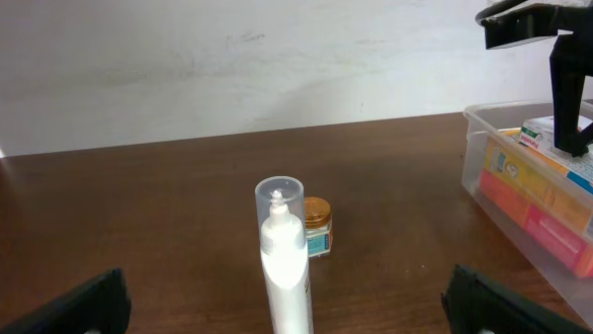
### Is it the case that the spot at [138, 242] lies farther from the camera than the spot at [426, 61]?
Nope

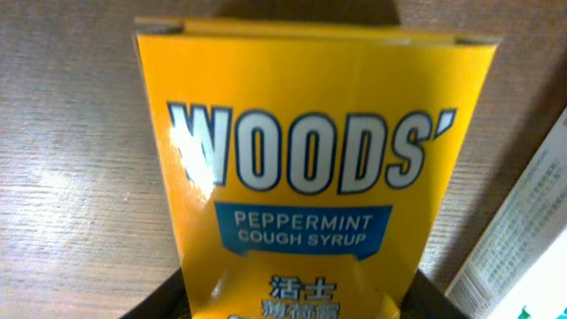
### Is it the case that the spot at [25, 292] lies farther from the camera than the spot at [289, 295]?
Yep

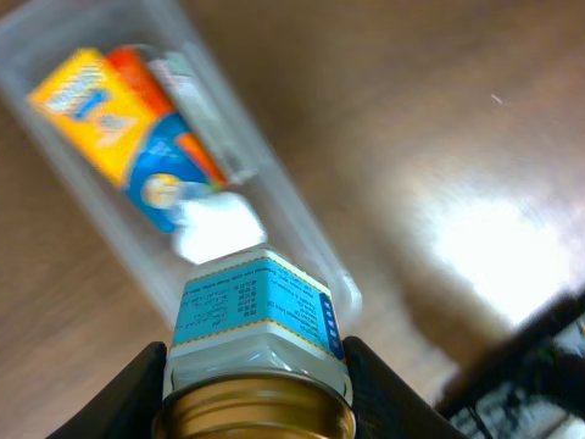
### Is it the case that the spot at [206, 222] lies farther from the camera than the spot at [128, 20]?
Nope

